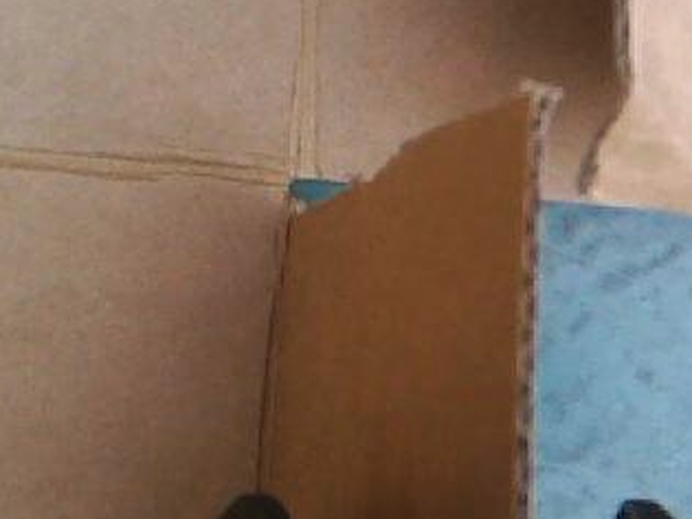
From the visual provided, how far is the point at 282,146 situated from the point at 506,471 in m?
0.094

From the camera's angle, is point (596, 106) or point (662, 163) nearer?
point (662, 163)

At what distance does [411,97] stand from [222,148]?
0.099 ft

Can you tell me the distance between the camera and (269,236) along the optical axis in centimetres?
16.9

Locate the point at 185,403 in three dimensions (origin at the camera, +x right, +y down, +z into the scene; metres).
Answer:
(-0.025, 0.022, 0.170)

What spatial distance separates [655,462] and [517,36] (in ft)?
0.242

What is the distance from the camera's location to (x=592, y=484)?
177 mm

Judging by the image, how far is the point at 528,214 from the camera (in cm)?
8.5

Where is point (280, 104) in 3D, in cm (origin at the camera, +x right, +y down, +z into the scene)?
(-1.0, -2.4, 16.8)

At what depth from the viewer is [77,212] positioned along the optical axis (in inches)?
6.57

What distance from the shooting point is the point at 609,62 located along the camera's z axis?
0.562 feet

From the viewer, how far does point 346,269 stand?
0.132 metres

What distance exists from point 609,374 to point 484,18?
61 mm

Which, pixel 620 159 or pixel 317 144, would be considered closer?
pixel 620 159

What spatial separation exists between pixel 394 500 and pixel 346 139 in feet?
0.247

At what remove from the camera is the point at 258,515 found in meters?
0.112

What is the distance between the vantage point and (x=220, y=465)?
171 mm

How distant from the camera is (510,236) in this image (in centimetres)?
8.7

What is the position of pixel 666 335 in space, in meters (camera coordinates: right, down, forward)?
(0.053, 0.013, 0.176)
